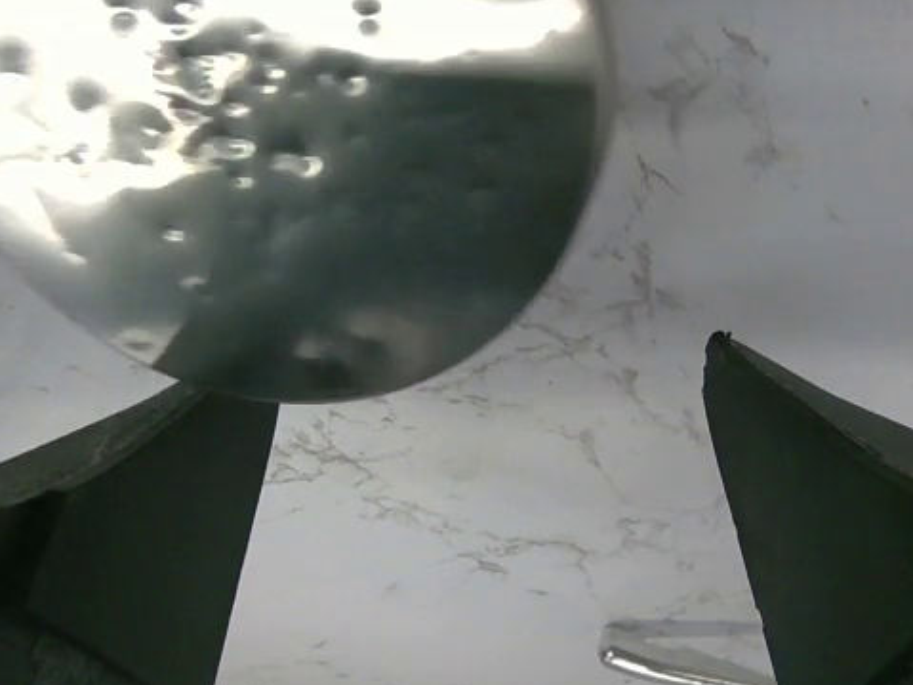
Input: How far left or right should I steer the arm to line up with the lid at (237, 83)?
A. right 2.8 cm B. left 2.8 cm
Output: B. left 2.8 cm
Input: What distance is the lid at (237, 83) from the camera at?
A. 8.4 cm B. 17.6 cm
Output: A. 8.4 cm
